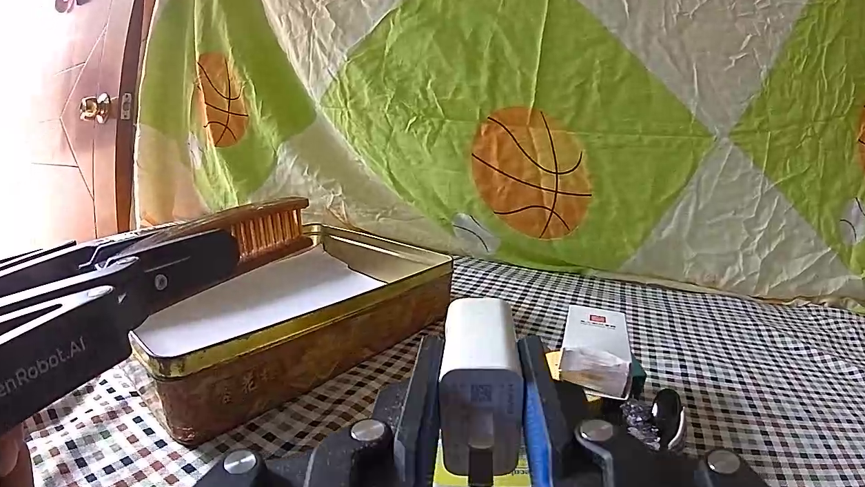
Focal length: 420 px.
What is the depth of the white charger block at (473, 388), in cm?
10.0
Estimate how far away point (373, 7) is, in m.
0.507
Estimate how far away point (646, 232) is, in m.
0.501
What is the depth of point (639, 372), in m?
0.249
